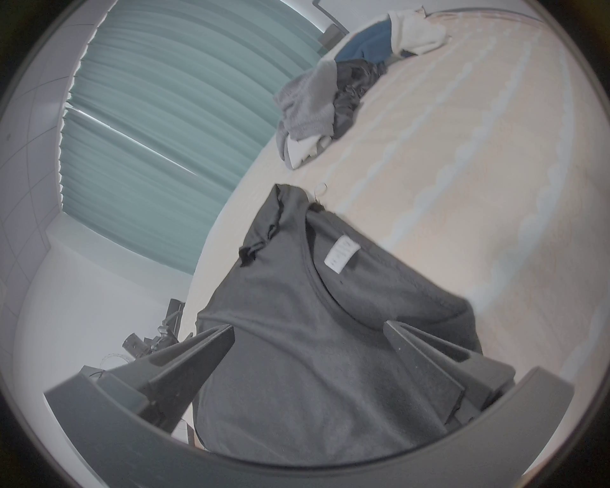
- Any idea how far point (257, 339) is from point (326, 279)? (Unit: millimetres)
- 131 mm
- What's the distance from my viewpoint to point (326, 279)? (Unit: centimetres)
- 15.3 cm
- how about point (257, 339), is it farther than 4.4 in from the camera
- Yes
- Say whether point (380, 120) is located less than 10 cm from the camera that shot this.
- No
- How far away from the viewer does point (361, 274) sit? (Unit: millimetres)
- 128 mm
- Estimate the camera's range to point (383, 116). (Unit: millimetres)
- 188 mm
